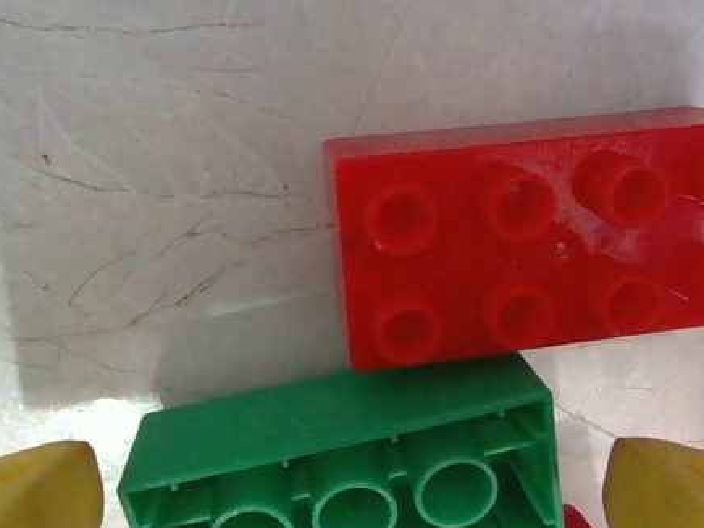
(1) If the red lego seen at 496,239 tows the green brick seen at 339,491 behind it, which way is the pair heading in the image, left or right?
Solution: right
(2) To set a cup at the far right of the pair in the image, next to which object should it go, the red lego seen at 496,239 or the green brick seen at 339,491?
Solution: the red lego
